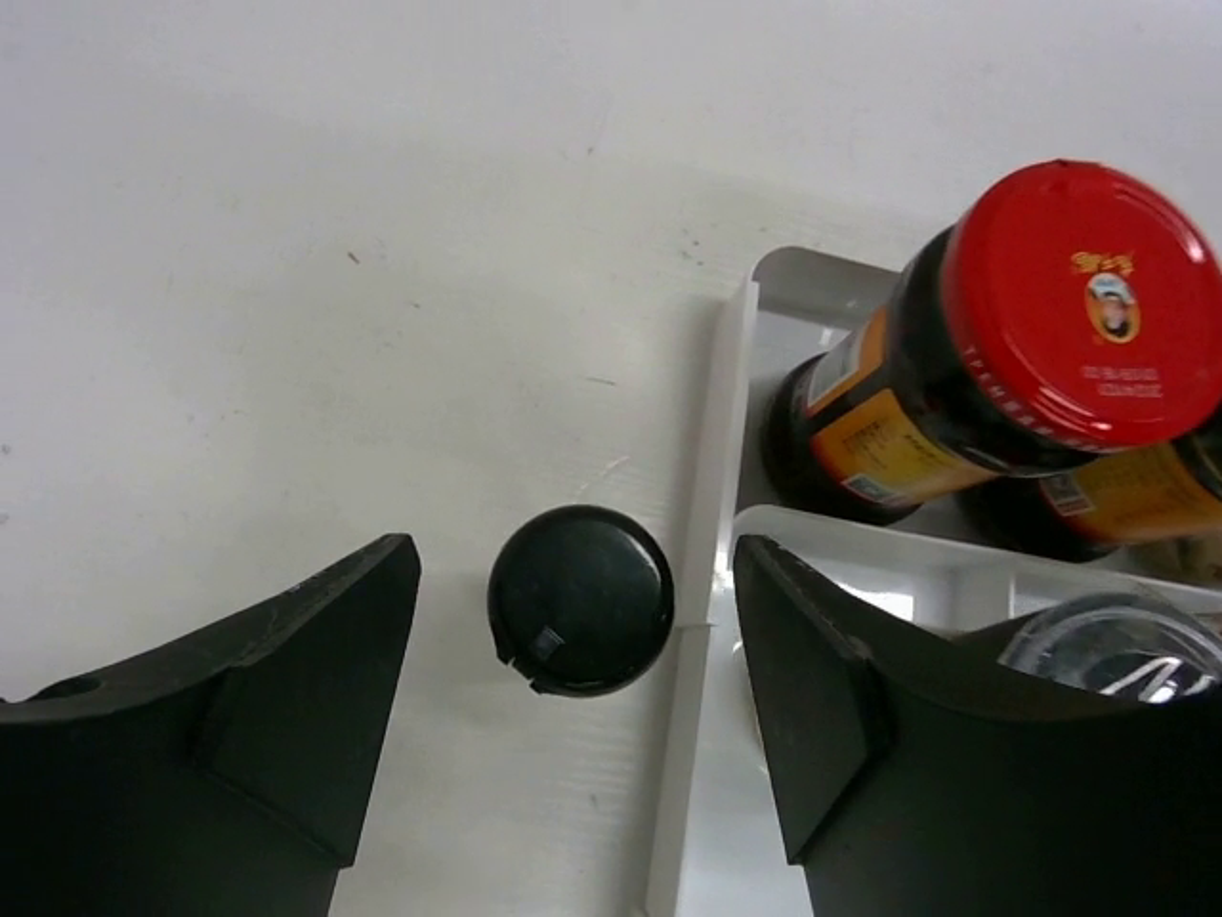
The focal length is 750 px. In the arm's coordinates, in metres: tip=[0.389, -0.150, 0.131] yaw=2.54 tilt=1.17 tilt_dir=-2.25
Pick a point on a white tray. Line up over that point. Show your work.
White tray: pixel (923, 568)
Where the gripper would land: (566, 560)
Gap right in the picture ~ 0.144 m
Gap up in the picture ~ 0.014 m
Picture right, in the arm's axes = (cos(yaw), sin(yaw)) = (cos(2.54), sin(2.54)) = (-0.824, 0.566)
Picture up, in the arm's axes = (-sin(yaw), cos(yaw)) = (-0.566, -0.824)
Move = gap right * picture right + gap up * picture up = 0.144 * (-0.824, 0.566) + 0.014 * (-0.566, -0.824) = (-0.127, 0.070) m
Goal = tip + move = (0.389, -0.150) + (-0.127, 0.070) = (0.262, -0.080) m
Distance to move = sqrt((-0.127)**2 + 0.070**2) = 0.145 m
Lined up before moving (within 0.02 m)? 0.145 >= 0.02, so no
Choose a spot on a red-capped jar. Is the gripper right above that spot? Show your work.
Red-capped jar: pixel (1045, 339)
Where the gripper would land: (566, 560)
Gap right in the picture ~ 0.094 m
Gap up in the picture ~ 0.041 m
Picture right, in the arm's axes = (cos(yaw), sin(yaw)) = (cos(2.54), sin(2.54)) = (-0.824, 0.566)
Picture up, in the arm's axes = (-sin(yaw), cos(yaw)) = (-0.566, -0.824)
Move = gap right * picture right + gap up * picture up = 0.094 * (-0.824, 0.566) + 0.041 * (-0.566, -0.824) = (-0.101, 0.019) m
Goal = tip + move = (0.389, -0.150) + (-0.101, 0.019) = (0.288, -0.131) m
Distance to move = sqrt((-0.101)**2 + 0.019**2) = 0.103 m
Lined up (within 0.02 m)? 0.103 >= 0.02, so no
